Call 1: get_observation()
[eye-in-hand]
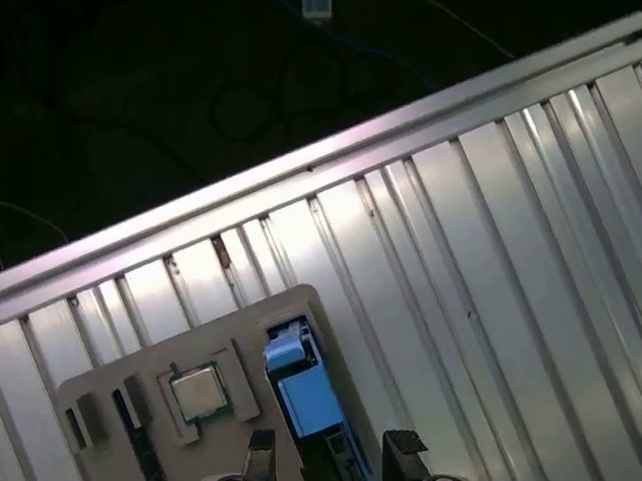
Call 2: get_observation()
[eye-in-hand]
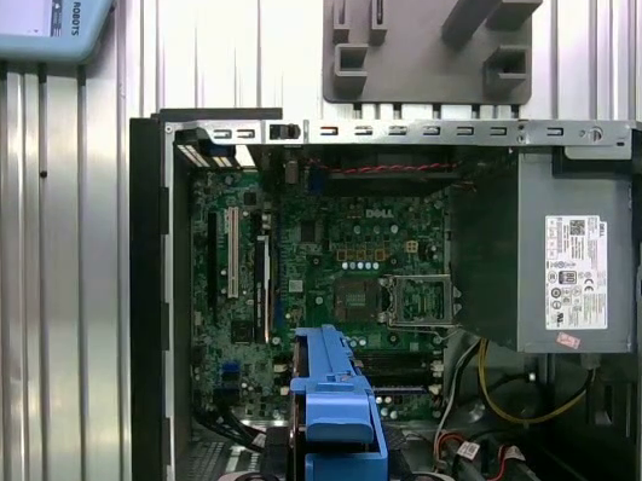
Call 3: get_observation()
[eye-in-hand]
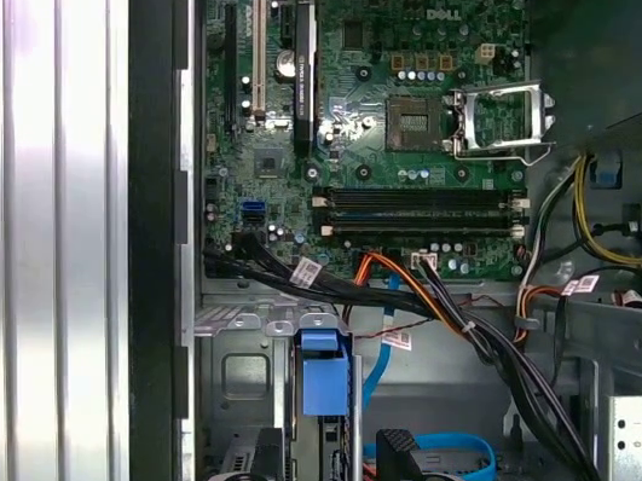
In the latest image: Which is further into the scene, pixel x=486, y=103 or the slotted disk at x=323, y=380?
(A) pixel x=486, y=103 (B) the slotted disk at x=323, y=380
A
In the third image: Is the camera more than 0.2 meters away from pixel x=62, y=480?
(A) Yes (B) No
A
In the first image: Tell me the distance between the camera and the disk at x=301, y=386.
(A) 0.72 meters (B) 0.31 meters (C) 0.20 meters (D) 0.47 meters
C
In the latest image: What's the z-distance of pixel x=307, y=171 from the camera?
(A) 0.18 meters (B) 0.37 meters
B
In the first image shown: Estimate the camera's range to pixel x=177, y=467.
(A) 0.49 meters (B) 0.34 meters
B
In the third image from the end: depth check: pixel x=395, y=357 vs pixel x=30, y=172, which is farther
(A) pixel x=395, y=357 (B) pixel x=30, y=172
B
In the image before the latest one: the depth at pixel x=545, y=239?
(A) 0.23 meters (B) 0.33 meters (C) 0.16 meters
B
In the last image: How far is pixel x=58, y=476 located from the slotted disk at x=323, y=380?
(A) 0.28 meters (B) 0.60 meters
A
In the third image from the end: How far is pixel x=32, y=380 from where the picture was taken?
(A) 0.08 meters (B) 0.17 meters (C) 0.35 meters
C
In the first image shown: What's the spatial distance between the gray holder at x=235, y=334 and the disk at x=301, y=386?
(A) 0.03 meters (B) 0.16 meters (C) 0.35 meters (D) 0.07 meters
B
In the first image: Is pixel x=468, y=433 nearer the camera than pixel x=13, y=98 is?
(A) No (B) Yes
B
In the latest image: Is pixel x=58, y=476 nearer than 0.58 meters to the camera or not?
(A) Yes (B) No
A
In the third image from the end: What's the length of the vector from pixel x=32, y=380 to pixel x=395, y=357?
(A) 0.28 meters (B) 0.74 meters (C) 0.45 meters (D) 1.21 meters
A
